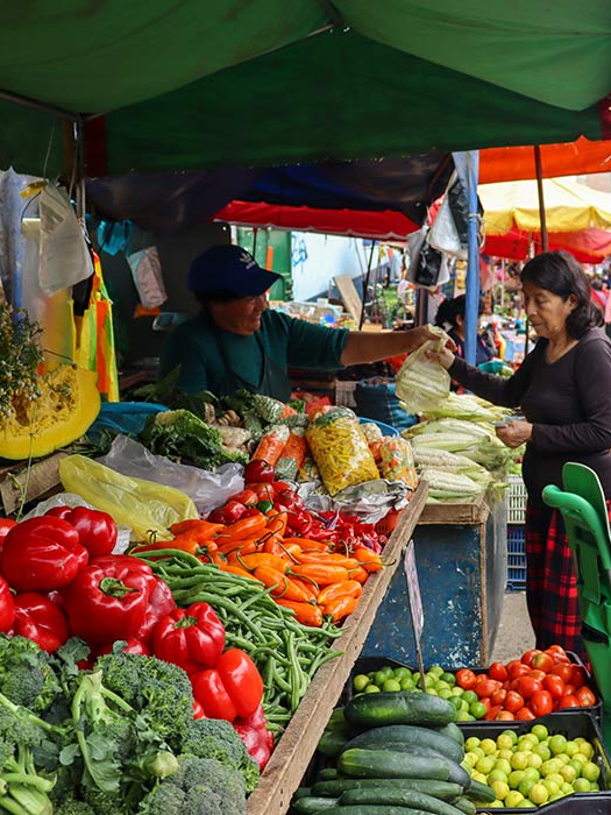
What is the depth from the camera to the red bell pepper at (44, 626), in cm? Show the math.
Edge pixels: (41, 594), (41, 649)
Real span parallel to the image plane: about 11.5 cm
Span in pixels = 649 - 594 = 55 px
Focal length: about 940 px
Depth = focal length * real span / span in pixels = 940 * 11.5 / 55 = 196.5 cm
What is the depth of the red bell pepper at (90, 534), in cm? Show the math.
Edge pixels: (61, 506), (111, 554)
Real span parallel to the image plane: about 16.8 cm
Span in pixels = sqrt((111 - 61)^2 + (554 - 506)^2) = 69 px
Depth = focal length * real span / span in pixels = 940 * 16.8 / 69 = 228.9 cm
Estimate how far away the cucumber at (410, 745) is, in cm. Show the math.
Edge pixels: (348, 741), (464, 754)
Real span parallel to the image plane: about 39.6 cm
Span in pixels = sqrt((464 - 348)^2 + (754 - 741)^2) = 117 px
Depth = focal length * real span / span in pixels = 940 * 39.6 / 117 = 318.2 cm
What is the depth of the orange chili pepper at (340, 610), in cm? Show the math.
Edge pixels: (329, 620), (357, 597)
Real span parallel to the image plane: about 10.9 cm
Span in pixels = sqrt((357 - 329)^2 + (620 - 597)^2) = 36 px
Depth = focal length * real span / span in pixels = 940 * 10.9 / 36 = 284.6 cm
